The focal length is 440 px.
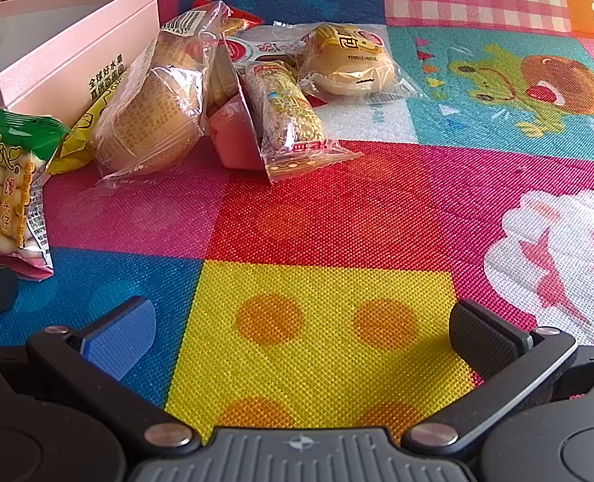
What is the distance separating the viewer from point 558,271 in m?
0.174

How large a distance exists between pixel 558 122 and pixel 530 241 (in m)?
0.139

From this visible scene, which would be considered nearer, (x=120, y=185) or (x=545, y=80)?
(x=120, y=185)

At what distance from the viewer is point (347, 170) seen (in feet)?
0.738

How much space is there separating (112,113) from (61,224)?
0.190ft

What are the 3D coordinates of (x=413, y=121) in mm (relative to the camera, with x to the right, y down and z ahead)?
(71, -73, 266)

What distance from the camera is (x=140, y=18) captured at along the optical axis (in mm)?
290

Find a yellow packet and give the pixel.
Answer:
(77,132)

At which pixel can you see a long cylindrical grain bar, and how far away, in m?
(289,114), 0.220 m

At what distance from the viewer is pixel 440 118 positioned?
0.270m

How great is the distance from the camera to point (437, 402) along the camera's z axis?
0.439 ft

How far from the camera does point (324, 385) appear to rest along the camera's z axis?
140 mm

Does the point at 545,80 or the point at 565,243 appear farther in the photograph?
the point at 545,80

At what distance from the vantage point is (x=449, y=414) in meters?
0.064

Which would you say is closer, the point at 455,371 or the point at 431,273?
the point at 455,371

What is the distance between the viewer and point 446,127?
0.854 ft

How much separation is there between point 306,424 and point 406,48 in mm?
318

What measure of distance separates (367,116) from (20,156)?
197 millimetres

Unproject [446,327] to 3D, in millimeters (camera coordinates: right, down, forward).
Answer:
(54, 32, 157)

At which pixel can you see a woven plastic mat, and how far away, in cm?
[326,211], 20.3 cm
